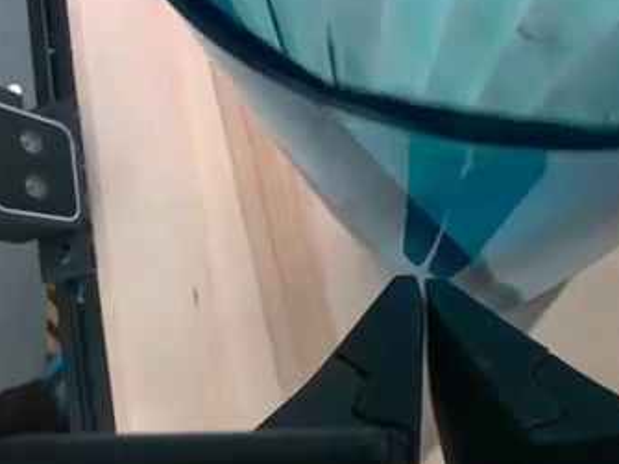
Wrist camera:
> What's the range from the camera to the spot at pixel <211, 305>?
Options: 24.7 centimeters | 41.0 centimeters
24.7 centimeters
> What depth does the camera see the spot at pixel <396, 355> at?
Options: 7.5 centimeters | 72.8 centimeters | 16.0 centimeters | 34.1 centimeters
7.5 centimeters
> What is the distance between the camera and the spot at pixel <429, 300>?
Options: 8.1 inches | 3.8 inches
3.8 inches
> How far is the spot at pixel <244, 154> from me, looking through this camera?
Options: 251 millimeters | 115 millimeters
251 millimeters
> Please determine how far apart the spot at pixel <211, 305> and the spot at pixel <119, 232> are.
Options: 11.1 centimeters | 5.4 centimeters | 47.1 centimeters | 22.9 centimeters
5.4 centimeters
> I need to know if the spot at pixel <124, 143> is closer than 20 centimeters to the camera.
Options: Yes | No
No
